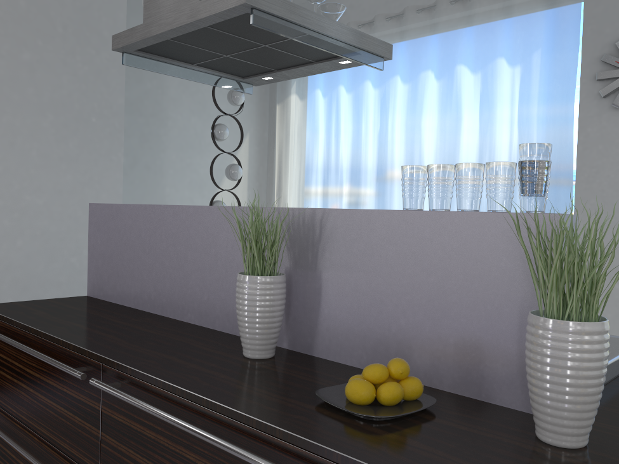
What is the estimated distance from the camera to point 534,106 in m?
4.22

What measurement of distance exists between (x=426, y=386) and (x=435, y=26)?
13.2ft

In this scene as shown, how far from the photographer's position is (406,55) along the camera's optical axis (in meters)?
4.91

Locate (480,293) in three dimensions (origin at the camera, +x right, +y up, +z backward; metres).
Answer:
(0.41, -0.15, -1.33)

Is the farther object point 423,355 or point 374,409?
point 423,355

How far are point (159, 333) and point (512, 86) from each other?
3435 mm

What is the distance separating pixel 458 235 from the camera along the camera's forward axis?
1371mm

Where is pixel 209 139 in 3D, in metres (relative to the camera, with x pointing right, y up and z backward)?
(-1.02, 0.93, -5.71)

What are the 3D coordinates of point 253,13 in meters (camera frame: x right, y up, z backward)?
(-0.20, 0.80, -2.06)

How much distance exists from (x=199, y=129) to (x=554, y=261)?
4.96 meters

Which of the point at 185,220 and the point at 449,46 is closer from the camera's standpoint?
the point at 185,220

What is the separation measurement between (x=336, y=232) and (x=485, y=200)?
123 inches

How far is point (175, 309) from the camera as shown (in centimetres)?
221

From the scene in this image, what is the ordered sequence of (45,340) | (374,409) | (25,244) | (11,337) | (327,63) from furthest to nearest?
(25,244)
(327,63)
(11,337)
(45,340)
(374,409)

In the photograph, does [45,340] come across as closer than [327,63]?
Yes

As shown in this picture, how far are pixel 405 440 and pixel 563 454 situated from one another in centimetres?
29

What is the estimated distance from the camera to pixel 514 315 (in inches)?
50.2

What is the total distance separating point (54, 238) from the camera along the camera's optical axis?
12.4ft

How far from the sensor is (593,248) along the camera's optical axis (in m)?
1.06

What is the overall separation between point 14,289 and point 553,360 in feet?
11.4

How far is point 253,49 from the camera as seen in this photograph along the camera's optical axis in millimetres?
2631

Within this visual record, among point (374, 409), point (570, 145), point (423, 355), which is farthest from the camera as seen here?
point (570, 145)

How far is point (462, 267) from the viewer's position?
4.47 ft
